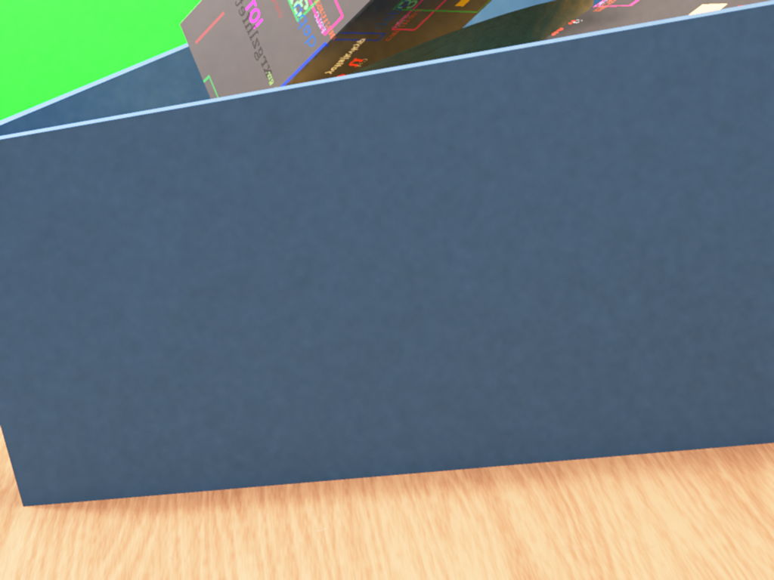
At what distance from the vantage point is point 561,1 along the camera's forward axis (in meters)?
1.01

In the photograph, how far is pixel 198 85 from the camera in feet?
3.89

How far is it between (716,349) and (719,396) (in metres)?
0.02

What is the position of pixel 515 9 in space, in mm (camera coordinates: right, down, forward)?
(68, -148, 1163)

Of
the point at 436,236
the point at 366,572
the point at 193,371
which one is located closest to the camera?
the point at 366,572

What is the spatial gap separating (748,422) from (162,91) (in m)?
0.42

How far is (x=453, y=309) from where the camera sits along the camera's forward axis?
0.90 m

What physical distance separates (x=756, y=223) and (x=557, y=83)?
0.09m

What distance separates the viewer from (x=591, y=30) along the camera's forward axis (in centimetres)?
95.7

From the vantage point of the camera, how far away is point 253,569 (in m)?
0.86

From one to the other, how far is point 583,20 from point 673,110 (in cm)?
15.2

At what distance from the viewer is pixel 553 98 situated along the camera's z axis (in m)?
0.86

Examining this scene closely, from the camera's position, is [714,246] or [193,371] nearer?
[714,246]

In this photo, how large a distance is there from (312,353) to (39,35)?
2.664ft

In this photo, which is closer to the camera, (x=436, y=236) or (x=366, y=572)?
(x=366, y=572)

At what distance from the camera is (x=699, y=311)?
2.818 ft

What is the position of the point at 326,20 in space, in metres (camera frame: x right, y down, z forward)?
(-0.027, -0.119, 0.977)

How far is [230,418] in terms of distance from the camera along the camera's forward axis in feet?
3.15

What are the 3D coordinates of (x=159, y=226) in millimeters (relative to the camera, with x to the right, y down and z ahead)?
(-97, -27, 945)

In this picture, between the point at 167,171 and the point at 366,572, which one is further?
the point at 167,171

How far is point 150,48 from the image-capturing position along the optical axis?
5.536 ft

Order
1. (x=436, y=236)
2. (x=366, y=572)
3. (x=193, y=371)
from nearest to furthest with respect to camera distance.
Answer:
(x=366, y=572)
(x=436, y=236)
(x=193, y=371)

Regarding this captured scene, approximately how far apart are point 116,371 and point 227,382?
0.06 metres
